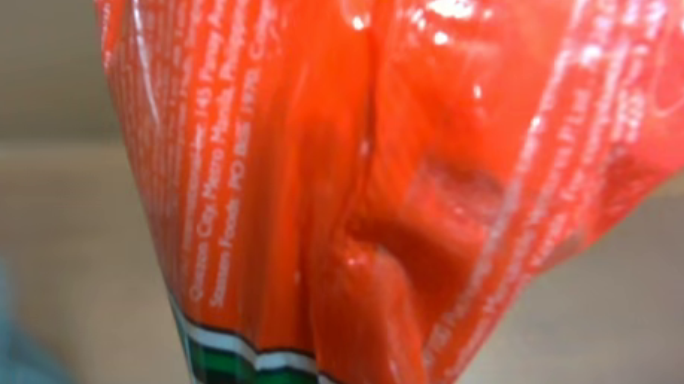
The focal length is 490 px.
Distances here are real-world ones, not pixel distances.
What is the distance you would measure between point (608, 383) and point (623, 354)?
0.041 meters

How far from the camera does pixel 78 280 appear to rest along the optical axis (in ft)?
1.824

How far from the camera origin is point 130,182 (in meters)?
0.627

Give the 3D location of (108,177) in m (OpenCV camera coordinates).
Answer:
(-0.317, -0.019, 0.627)

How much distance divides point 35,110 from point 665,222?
0.860m

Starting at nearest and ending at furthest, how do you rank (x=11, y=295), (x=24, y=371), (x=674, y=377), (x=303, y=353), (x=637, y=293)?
(x=303, y=353)
(x=24, y=371)
(x=11, y=295)
(x=674, y=377)
(x=637, y=293)

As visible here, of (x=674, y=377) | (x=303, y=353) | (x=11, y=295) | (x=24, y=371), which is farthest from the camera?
(x=674, y=377)

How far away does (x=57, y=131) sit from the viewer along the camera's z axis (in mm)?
652

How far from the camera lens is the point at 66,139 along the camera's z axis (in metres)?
0.648

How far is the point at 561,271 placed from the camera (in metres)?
0.635

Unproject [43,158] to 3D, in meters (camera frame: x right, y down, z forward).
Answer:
(-0.412, -0.047, 0.630)

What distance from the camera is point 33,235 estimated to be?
576 millimetres

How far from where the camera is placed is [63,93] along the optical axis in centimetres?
60.0

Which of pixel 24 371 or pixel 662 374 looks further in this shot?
pixel 662 374

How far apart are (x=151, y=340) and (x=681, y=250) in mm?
679

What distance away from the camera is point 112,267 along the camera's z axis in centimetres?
56.9

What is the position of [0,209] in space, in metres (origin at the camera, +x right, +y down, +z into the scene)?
(-0.446, 0.022, 0.588)

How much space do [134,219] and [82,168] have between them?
112 mm

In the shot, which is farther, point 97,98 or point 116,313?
point 97,98

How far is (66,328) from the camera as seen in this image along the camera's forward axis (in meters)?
0.528

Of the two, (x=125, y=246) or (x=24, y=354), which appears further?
(x=125, y=246)

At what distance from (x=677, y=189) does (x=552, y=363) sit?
1.088 feet

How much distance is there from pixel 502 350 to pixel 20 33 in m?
0.660
